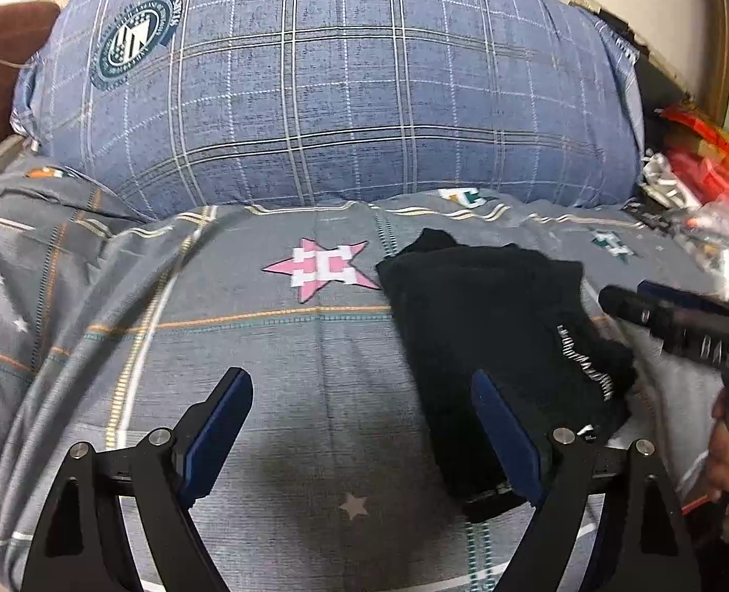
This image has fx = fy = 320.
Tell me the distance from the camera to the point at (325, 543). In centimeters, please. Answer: 13.3 centimeters.
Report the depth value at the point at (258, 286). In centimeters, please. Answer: 27.0 centimeters.
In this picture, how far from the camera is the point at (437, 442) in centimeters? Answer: 15.2 centimeters.
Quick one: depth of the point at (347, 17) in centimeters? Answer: 30.8 centimeters.
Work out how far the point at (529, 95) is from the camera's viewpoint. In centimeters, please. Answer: 40.0 centimeters.
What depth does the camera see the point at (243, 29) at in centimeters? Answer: 28.5 centimeters.
